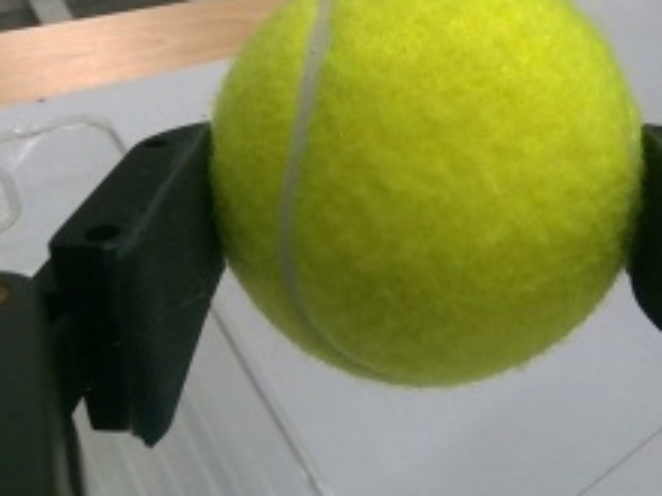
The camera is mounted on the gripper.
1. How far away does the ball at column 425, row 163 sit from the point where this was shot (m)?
0.083 metres
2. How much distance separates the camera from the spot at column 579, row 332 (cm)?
28.9 centimetres
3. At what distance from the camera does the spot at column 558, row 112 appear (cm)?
8.5 centimetres
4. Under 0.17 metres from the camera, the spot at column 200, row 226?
yes
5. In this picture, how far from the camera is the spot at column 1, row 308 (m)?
0.074 metres
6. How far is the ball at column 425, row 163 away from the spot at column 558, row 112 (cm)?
2.0 centimetres
